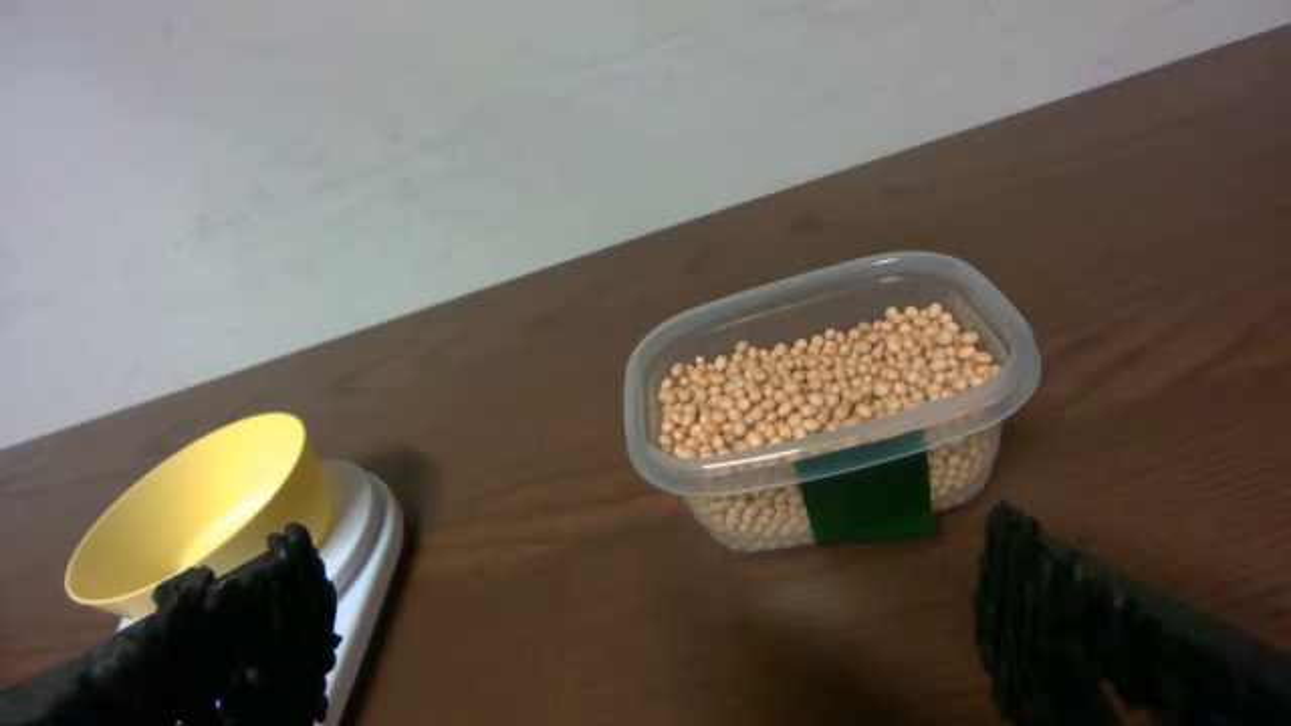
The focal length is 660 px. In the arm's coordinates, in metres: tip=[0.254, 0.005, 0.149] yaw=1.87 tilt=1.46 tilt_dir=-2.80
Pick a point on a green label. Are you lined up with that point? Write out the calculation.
Green label: pixel (868, 503)
Going straight down, the gripper lands: below the picture
Gap right in the picture ≈ 0.048 m
Gap up in the picture ≈ 0.123 m
Picture right, in the arm's axes = (cos(yaw), sin(yaw)) = (cos(1.87), sin(1.87)) = (-0.295, 0.956)
Picture up, in the arm's axes = (-sin(yaw), cos(yaw)) = (-0.956, -0.295)
Move = gap right × picture right + gap up × picture up = 0.048 × (-0.295, 0.956) + 0.123 × (-0.956, -0.295) = (-0.132, 0.010) m
New position = tip + move = (0.254, 0.005) + (-0.132, 0.010) = (0.122, 0.015) m
Length of the move = √((-0.132)² + 0.010²) = 0.132 m
Lined up (within 0.02 m)? 0.132 ≥ 0.02, so no
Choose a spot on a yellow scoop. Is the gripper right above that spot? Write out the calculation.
Yellow scoop: pixel (239, 485)
Going straight down, the gripper lands: below the picture
Gap right in the picture ≈ -0.273 m
Gap up in the picture ≈ 0.211 m
Picture right, in the arm's axes = (cos(yaw), sin(yaw)) = (cos(1.87), sin(1.87)) = (-0.295, 0.956)
Picture up, in the arm's axes = (-sin(yaw), cos(yaw)) = (-0.956, -0.295)
Move = gap right × picture right + gap up × picture up = -0.273 × (-0.295, 0.956) + 0.211 × (-0.956, -0.295) = (-0.121, -0.323) m
New position = tip + move = (0.254, 0.005) + (-0.121, -0.323) = (0.133, -0.318) m
Length of the move = √((-0.121)² + (-0.323)²) = 0.345 m
Lined up (within 0.02 m)? 0.345 ≥ 0.02, so no
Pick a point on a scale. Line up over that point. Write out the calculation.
Scale: pixel (360, 547)
Going straight down, the gripper lands: below the picture
Gap right in the picture ≈ -0.195 m
Gap up in the picture ≈ 0.169 m
Picture right, in the arm's axes = (cos(yaw), sin(yaw)) = (cos(1.87), sin(1.87)) = (-0.295, 0.956)
Picture up, in the arm's axes = (-sin(yaw), cos(yaw)) = (-0.956, -0.295)
Move = gap right × picture right + gap up × picture up = -0.195 × (-0.295, 0.956) + 0.169 × (-0.956, -0.295) = (-0.104, -0.236) m
New position = tip + move = (0.254, 0.005) + (-0.104, -0.236) = (0.150, -0.231) m
Length of the move = √((-0.104)² + (-0.236)²) = 0.258 m
Lined up already (within 0.02 m)? 0.258 ≥ 0.02, so no
